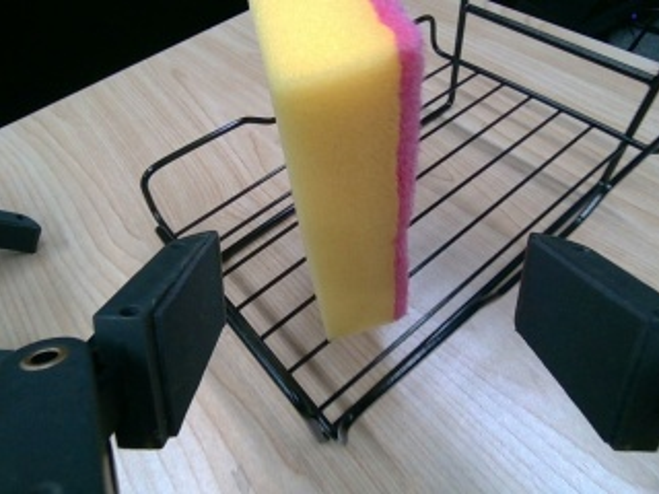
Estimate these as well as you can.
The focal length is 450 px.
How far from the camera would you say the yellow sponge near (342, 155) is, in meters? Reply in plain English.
The distance between the lens and the yellow sponge near (342, 155) is 0.092 m.

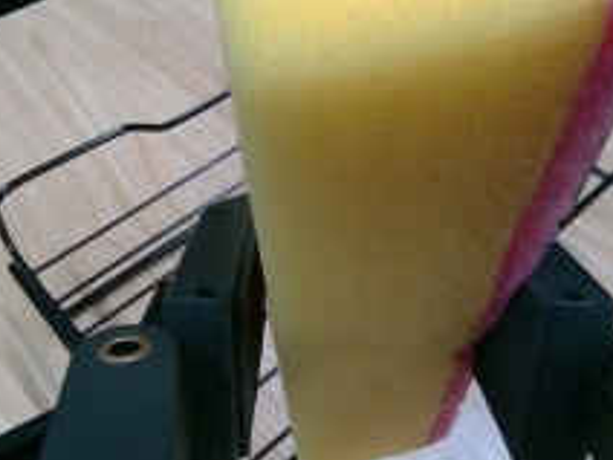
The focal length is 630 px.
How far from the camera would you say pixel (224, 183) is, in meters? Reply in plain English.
The distance between the lens and pixel (224, 183) is 0.298 m.

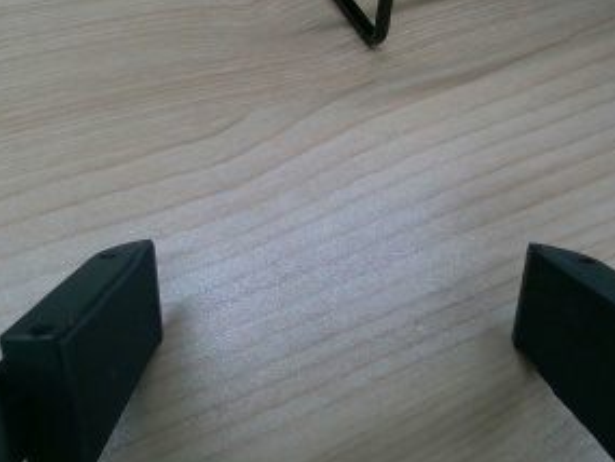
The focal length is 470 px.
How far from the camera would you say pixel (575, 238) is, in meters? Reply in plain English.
The distance between the lens and pixel (575, 238) is 0.121 m.

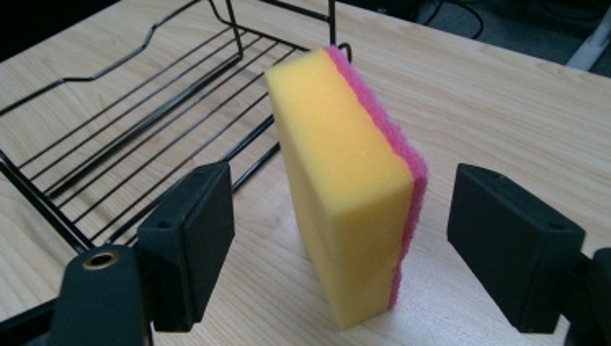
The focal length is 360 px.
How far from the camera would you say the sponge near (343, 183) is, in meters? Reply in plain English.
The distance between the lens and the sponge near (343, 183) is 0.094 m.

